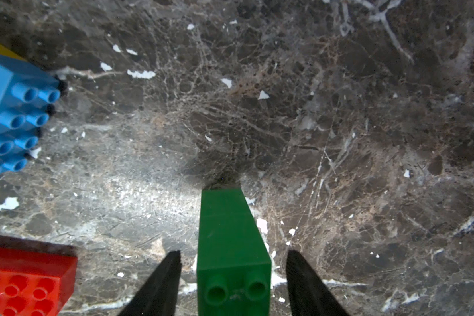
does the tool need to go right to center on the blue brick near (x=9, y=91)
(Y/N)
N

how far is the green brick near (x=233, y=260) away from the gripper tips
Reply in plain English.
Approximately 17 millimeters.

